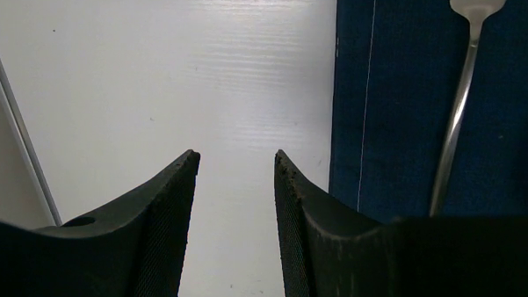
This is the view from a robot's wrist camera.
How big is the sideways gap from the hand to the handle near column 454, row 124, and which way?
13.3 cm to the right, roughly.
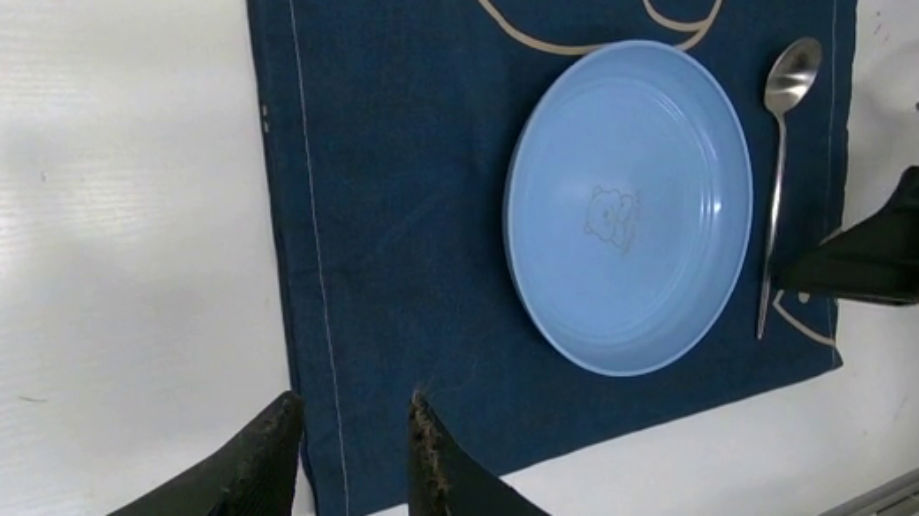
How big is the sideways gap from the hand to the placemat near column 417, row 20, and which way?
2.5 cm to the right, roughly.
